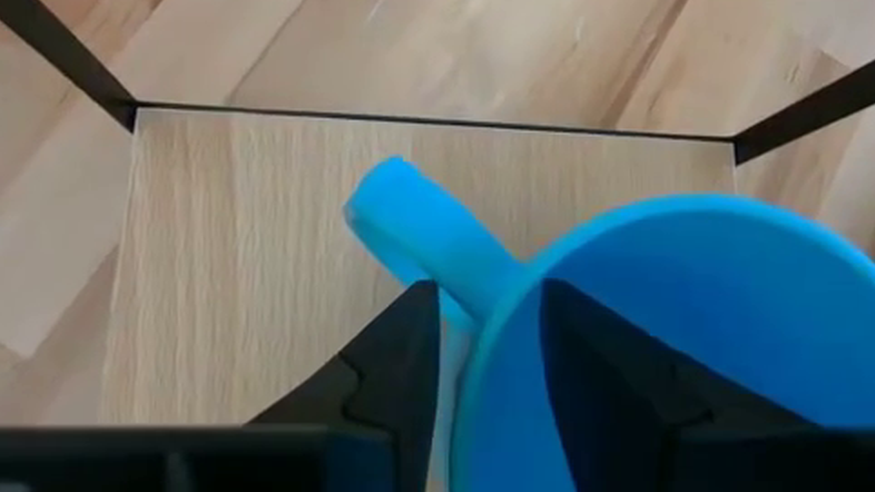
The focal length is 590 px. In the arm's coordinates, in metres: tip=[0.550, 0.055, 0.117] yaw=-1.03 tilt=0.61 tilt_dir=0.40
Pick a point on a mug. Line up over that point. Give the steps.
Mug: pixel (727, 273)
Where the gripper would land: (439, 326)
Offset right in the picture ≈ 0.045 m
Offset up in the picture ≈ 0.007 m
Picture right, in the arm's axes = (cos(yaw), sin(yaw)) = (cos(-1.03), sin(-1.03)) = (0.515, -0.857)
Picture up, in the arm's axes = (-sin(yaw), cos(yaw)) = (0.857, 0.515)
Move = offset right × picture right + offset up × picture up = 0.045 × (0.515, -0.857) + 0.007 × (0.857, 0.515) = (0.029, -0.035) m
New position = tip + move = (0.550, 0.055) + (0.029, -0.035) = (0.579, 0.020) m
Length of the move = √(0.029² + (-0.035)²) = 0.045 m
Lined up already (within 0.02 m)? 0.045 ≥ 0.02, so no
